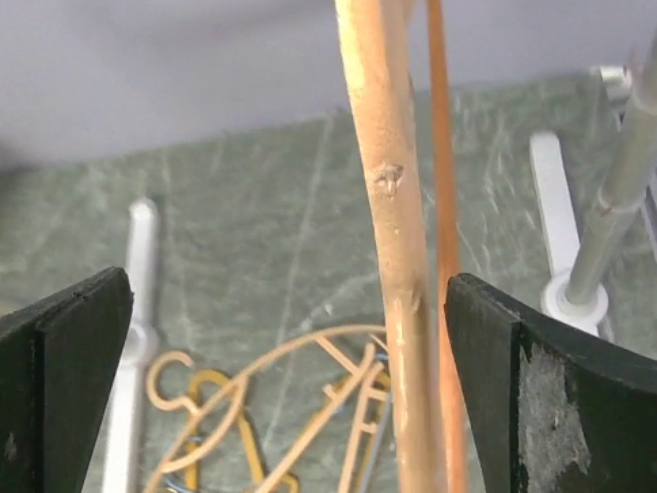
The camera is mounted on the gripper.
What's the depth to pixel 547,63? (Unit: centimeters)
It's roughly 62 cm from the lens.
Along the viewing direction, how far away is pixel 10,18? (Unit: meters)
About 0.51 m from the camera.
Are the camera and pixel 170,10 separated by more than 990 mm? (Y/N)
N.
